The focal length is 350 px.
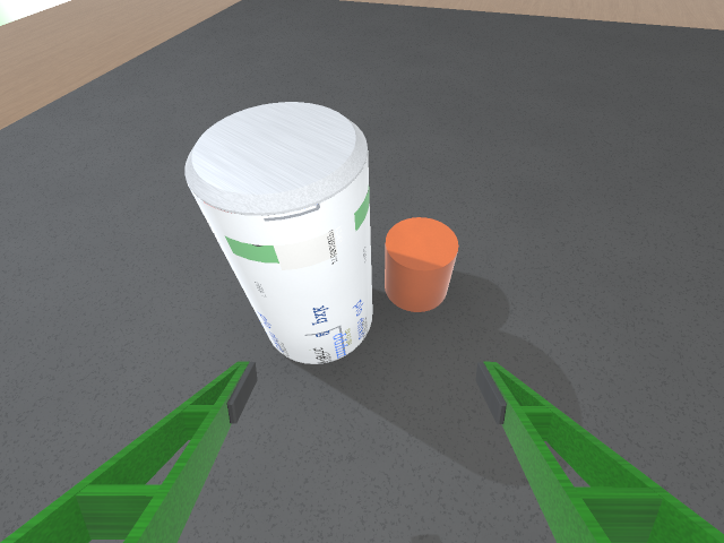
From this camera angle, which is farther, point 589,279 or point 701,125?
point 701,125

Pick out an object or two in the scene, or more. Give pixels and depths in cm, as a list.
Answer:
- cylinder (419,263): 19.1 cm
- can (292,222): 11.2 cm

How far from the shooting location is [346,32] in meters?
0.525

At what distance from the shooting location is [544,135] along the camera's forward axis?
33.6cm

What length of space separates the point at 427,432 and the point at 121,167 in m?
0.351

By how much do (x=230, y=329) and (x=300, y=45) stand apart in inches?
17.93

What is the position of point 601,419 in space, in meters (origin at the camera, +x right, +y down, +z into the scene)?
(0.121, 0.075, 0.178)

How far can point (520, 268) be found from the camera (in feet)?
0.782

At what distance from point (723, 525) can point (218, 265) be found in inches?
11.75

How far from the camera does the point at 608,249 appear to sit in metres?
0.246

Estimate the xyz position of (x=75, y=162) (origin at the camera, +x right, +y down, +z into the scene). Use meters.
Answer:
(-0.278, -0.106, 0.339)

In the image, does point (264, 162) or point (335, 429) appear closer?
point (264, 162)

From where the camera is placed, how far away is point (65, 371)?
0.673ft

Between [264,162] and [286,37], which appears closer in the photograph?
[264,162]

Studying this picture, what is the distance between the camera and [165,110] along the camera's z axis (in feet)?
1.301

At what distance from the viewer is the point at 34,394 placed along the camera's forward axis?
7.77 inches

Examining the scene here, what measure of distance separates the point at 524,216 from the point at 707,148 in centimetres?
20.1

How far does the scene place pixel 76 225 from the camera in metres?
0.283
